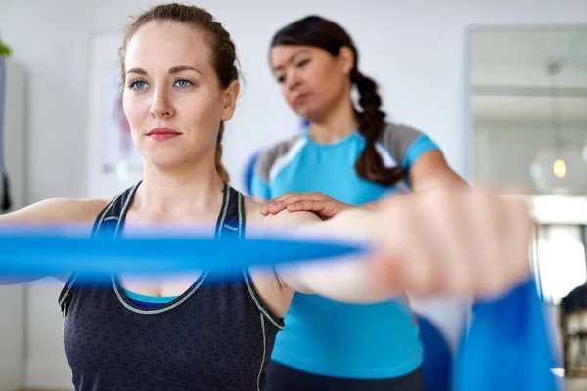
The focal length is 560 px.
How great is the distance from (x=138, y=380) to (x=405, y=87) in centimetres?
300

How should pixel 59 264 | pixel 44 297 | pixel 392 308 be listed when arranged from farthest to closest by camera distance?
pixel 44 297
pixel 392 308
pixel 59 264

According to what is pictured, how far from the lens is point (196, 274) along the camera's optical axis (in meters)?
1.03

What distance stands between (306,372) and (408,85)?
2575mm

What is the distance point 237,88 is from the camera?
132 centimetres

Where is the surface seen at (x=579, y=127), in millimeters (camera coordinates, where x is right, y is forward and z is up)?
(1778, 3457, 422)

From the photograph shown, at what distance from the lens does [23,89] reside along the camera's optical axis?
13.1 feet

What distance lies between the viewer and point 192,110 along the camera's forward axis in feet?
3.73

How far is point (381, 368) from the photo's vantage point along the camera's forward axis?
146 cm

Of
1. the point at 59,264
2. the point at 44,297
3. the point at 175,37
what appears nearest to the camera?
the point at 59,264

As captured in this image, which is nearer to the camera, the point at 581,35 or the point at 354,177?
the point at 354,177

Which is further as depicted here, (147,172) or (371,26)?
(371,26)

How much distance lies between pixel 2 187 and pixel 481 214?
384 centimetres

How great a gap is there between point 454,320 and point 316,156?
2222 mm

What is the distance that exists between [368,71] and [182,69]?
269 centimetres

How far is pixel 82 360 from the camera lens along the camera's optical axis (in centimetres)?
105

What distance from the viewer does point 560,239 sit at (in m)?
3.27

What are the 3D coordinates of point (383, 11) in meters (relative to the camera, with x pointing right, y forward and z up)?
(0.60, 3.69, 1.22)

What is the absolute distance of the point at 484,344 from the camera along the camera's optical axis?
561 millimetres

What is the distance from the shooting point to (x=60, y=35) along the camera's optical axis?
4.02 meters

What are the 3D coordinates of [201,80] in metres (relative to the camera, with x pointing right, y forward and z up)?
(-0.19, 1.17, 0.24)

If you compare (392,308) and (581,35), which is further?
(581,35)

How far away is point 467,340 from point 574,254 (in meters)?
3.11
